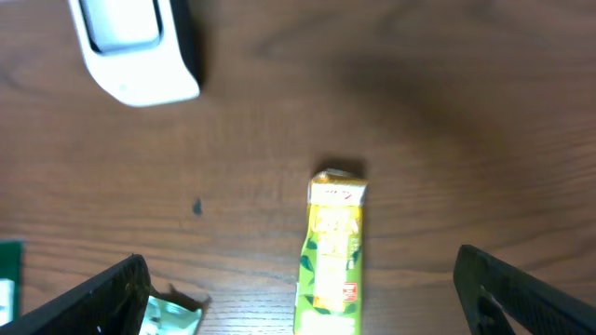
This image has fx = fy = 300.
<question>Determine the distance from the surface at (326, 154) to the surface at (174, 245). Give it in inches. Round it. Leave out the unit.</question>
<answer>7</answer>
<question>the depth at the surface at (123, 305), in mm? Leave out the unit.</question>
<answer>82</answer>
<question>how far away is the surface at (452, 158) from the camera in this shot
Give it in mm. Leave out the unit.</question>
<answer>299</answer>
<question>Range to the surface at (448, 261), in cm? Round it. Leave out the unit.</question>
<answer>29</answer>
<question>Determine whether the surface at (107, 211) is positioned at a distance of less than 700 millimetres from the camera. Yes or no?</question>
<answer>yes</answer>
